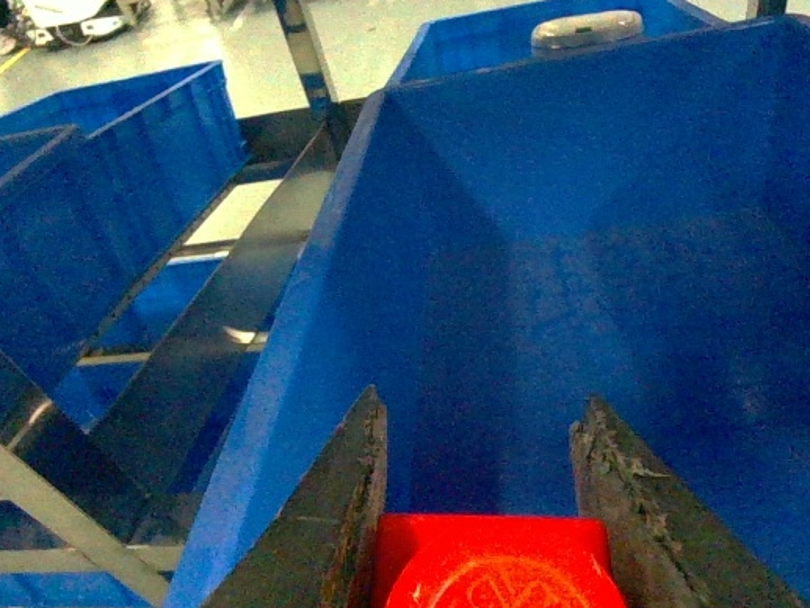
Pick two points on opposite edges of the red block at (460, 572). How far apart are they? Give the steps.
Real size: about 2.9 cm
Opposite edges: (376, 572), (610, 572)
Apparent size = 610 - 376 = 234 px
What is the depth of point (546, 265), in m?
0.568
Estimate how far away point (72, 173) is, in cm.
61.2
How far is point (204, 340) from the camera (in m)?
0.552
